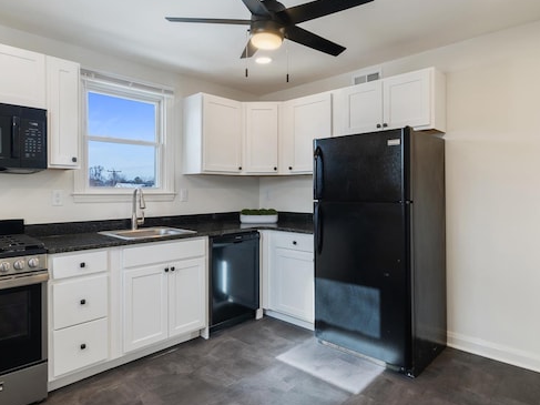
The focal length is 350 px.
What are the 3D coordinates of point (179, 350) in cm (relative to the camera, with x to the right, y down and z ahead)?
(-75, 120, 284)

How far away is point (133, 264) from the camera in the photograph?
8.22 feet

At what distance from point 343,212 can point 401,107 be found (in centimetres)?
102

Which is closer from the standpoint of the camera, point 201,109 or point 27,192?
point 27,192

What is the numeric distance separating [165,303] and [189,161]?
148 centimetres

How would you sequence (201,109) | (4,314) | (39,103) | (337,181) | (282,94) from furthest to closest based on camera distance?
(282,94)
(201,109)
(337,181)
(39,103)
(4,314)

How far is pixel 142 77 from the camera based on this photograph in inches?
129

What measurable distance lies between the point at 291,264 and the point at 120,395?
1770 millimetres

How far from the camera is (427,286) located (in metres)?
2.75

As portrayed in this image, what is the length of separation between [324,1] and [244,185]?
275 cm

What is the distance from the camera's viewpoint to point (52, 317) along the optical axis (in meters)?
2.11

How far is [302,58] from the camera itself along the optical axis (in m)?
3.23

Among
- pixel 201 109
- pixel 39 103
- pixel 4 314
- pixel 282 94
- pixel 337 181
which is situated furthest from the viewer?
pixel 282 94

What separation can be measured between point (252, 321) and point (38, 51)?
9.81 ft

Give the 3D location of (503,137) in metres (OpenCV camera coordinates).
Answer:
(1.75, -0.50, 2.81)

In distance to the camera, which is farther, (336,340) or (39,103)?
(336,340)

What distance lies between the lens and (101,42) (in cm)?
275

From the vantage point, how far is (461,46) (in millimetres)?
2991

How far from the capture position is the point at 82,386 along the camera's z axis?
227cm

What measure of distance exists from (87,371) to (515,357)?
10.2ft

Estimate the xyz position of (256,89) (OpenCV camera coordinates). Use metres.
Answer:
(-0.17, -1.38, 4.26)

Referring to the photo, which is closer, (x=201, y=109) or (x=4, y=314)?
(x=4, y=314)

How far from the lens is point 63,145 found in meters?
2.45
